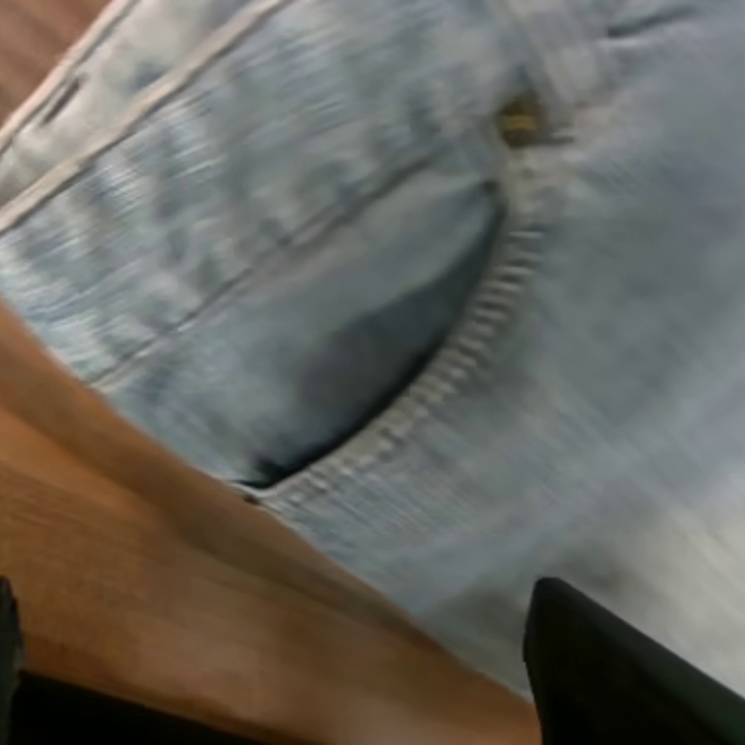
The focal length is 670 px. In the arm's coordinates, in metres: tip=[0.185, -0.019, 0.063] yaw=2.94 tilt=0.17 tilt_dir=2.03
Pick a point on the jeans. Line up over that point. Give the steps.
Jeans: pixel (551, 354)
Spot straight below the gripper: (243, 345)
Gap right in the image ≈ 0.077 m
Gap up in the image ≈ -0.009 m
Image right, in the arm's axes = (cos(yaw), sin(yaw)) = (cos(2.94), sin(2.94)) = (-0.980, 0.200)
Image up, in the arm's axes = (-sin(yaw), cos(yaw)) = (-0.200, -0.980)
Move = gap right × image right + gap up × image up = 0.077 × (-0.980, 0.200) + (-0.009) × (-0.200, -0.980) = (-0.074, 0.024) m
New position = tip + move = (0.185, -0.019) + (-0.074, 0.024) = (0.111, 0.005) m
Distance to move = √((-0.074)² + 0.024²) = 0.078 m
Lined up before moving (within 0.02 m)? 0.078 ≥ 0.02, so no
